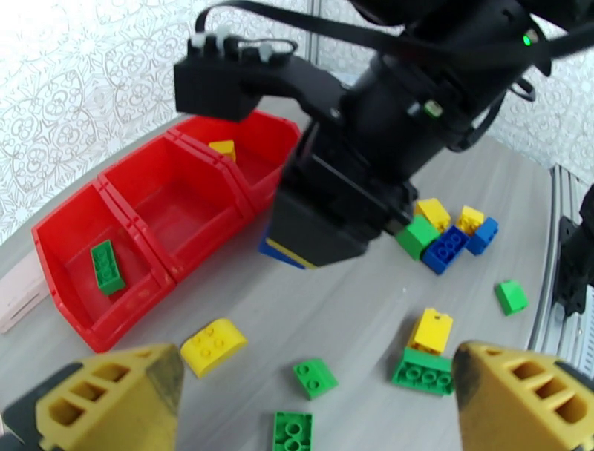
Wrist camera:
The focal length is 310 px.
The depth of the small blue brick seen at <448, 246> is 35.1cm.
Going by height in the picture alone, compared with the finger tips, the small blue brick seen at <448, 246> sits higher.
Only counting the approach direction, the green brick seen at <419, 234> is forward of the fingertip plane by 23.9cm.
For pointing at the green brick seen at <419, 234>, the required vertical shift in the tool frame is down.
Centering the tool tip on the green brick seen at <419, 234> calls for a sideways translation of 12.6cm to the right.
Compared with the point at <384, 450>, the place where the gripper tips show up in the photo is higher.
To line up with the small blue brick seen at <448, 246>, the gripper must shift right.
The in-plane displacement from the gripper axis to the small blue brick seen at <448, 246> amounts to 16.8cm to the right and 10.9cm down.
